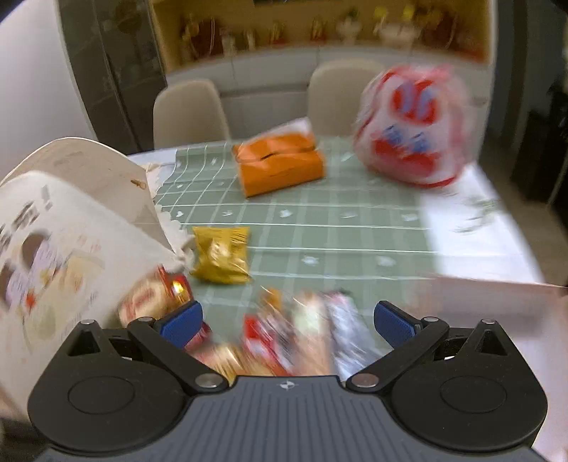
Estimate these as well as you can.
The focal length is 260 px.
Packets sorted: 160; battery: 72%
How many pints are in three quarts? There are six pints in three quarts.
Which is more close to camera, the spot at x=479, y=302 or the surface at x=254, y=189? The spot at x=479, y=302.
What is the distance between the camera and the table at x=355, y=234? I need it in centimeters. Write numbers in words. Thirty-seven centimetres.
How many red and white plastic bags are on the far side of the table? There is one red and white plastic bag.
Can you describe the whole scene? A table covered with a grey-green cloth with white lines holds several colourful packets and a plastic bag. Cream chairs stand around it, and there are wooden shelves in the background. Two black gripper fingers reach in from the bottom of the view.
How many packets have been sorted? 160 packets have been sorted.
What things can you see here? I can see a table with a checked cloth, several colourful packets, a plastic bag, a white container, cream chairs and black gripper fingers.
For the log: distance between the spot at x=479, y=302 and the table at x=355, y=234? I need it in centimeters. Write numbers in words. Twenty centimetres.
